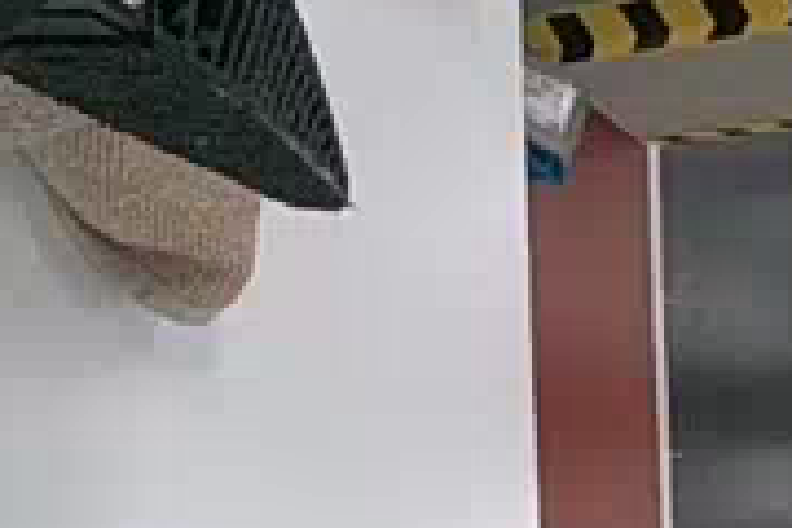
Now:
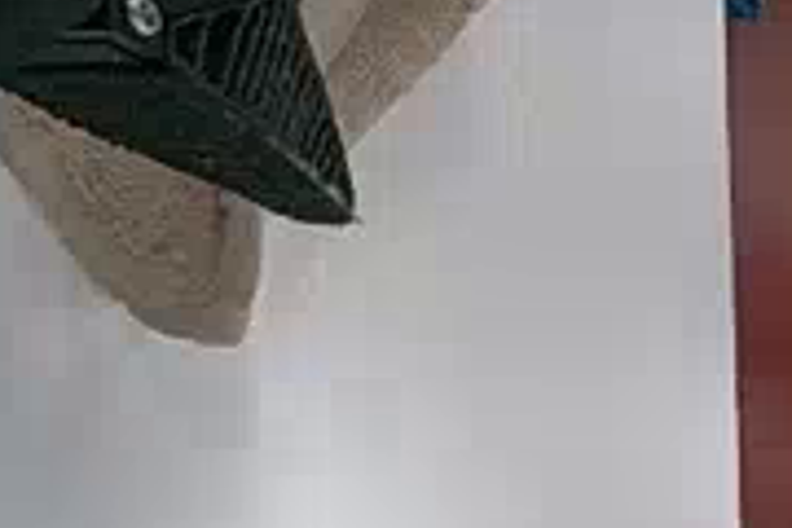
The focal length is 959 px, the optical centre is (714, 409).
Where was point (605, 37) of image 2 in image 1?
[418, 367]
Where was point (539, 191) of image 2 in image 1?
out of view
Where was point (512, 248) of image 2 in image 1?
out of view
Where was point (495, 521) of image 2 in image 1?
out of view
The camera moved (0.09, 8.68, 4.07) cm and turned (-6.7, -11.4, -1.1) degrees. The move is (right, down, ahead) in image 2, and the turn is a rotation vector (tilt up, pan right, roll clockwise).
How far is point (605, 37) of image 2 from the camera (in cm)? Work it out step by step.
Same point in image 1: (418, 367)
Lens distortion: small
With the camera's turn undone = (418, 367) rotated by (6.7, 11.4, 1.1) degrees = (617, 253)
Disparity in y = 253 − 37 = 216 px
Pixels from centre = 253 − 409 = -156 px
Depth = (focal length × move down − pixels from centre × move ahead) ÷ disparity = (959 × 8.68 − (-156) × 4.07) ÷ 216 = (8324.12 − (-634.92)) ÷ 216 = 8959.04 ÷ 216 = 41.5 cm
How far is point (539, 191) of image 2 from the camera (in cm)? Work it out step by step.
Same point in image 1: out of view, so can't triangulate
Estimated depth ≈ 37.3 cm
